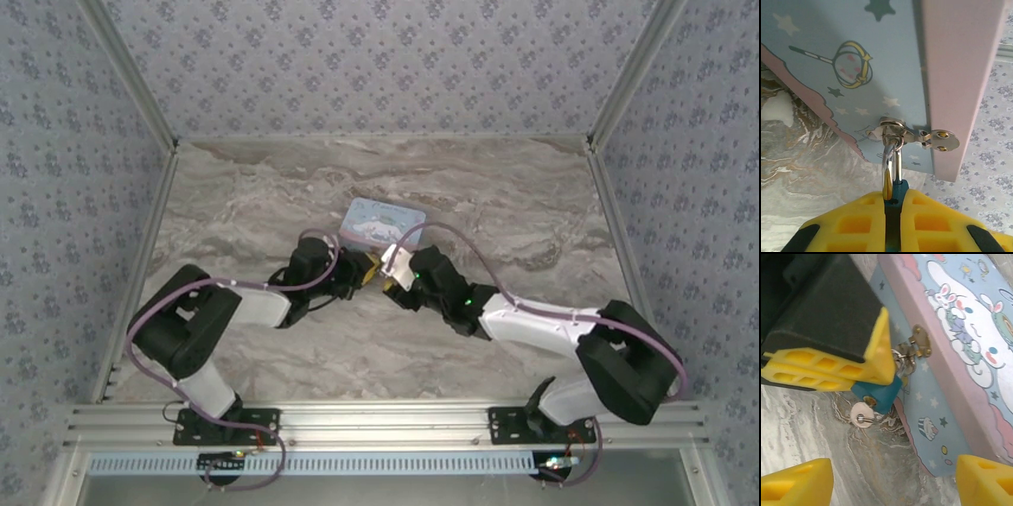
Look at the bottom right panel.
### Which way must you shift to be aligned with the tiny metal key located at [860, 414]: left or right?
left

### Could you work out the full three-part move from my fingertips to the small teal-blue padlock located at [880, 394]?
left 0.7cm, up 1.3cm and forward 3.9cm

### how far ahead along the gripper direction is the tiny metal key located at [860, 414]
3.3cm

